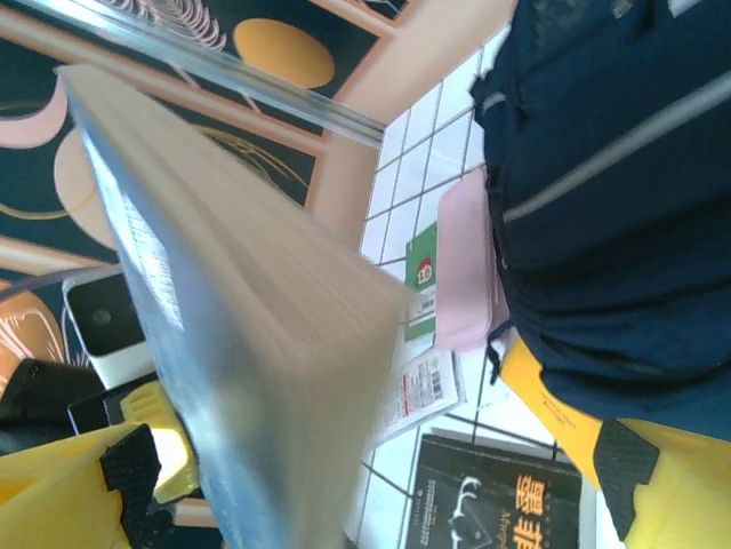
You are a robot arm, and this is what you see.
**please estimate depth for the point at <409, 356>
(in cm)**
58.7 cm

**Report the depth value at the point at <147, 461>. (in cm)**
9.1 cm

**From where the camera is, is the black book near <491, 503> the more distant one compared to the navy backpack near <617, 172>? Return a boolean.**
true

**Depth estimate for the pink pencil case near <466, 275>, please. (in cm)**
47.6 cm

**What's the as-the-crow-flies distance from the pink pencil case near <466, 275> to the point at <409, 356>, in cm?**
16.0 cm

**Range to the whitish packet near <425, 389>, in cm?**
52.6 cm

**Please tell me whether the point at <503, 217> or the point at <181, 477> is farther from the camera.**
the point at <503, 217>

